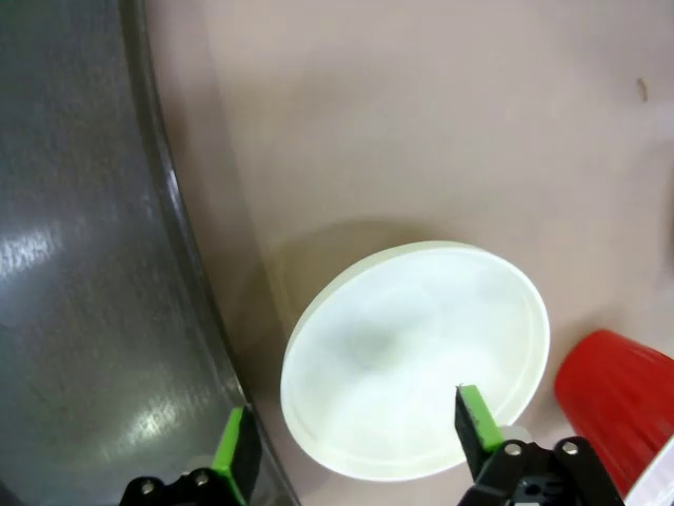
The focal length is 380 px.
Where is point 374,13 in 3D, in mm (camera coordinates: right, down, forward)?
(16, -103, 137)

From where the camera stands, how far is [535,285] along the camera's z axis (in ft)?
0.625

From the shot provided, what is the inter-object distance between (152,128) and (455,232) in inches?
5.60

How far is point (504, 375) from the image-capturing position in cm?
15.1

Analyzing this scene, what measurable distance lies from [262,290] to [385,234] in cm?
6.1

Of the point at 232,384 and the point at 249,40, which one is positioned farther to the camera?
the point at 232,384

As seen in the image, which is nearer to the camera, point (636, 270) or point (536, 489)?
point (536, 489)

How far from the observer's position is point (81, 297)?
155 mm

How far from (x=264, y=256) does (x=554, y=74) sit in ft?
0.549

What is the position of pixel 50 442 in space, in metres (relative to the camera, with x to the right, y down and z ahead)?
(-0.191, 0.122, 0.182)

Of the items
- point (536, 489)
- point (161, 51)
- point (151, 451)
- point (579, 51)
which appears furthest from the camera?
point (151, 451)

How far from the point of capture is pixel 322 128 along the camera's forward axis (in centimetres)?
15.0

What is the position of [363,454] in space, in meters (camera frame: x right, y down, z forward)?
(0.012, 0.084, 0.149)

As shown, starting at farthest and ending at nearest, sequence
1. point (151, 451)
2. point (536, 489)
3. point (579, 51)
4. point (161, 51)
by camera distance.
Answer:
1. point (151, 451)
2. point (579, 51)
3. point (161, 51)
4. point (536, 489)

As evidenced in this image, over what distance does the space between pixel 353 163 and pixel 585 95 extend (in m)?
0.133

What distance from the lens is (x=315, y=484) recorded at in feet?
0.712

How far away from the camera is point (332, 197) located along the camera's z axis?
16.0cm

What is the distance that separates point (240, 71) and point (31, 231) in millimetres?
124

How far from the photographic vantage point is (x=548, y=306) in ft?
0.644

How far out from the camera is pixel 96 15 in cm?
11.6

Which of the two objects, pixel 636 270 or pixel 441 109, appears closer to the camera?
pixel 441 109

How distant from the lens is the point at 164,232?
0.152 meters
